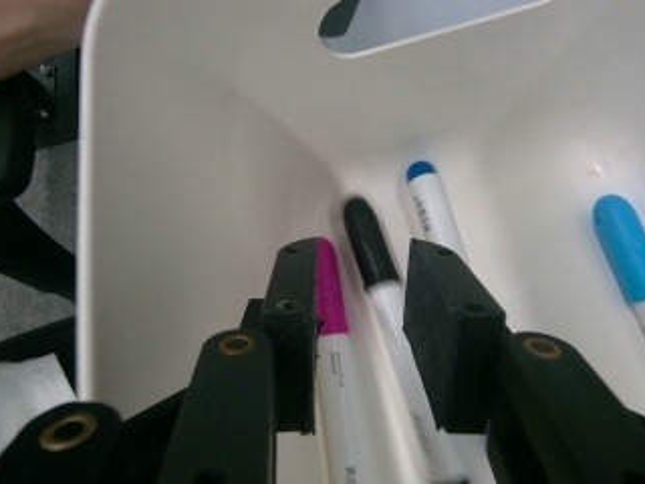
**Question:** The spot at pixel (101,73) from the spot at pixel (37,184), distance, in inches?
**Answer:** approx. 47.8 in

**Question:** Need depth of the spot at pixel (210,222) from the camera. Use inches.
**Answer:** approx. 5.0 in

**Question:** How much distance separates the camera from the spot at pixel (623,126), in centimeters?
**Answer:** approx. 18.6 cm

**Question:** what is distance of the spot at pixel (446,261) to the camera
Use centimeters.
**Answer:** approx. 9.2 cm

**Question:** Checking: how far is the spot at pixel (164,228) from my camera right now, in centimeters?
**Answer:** approx. 10.2 cm

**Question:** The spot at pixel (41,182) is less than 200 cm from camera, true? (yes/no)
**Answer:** yes

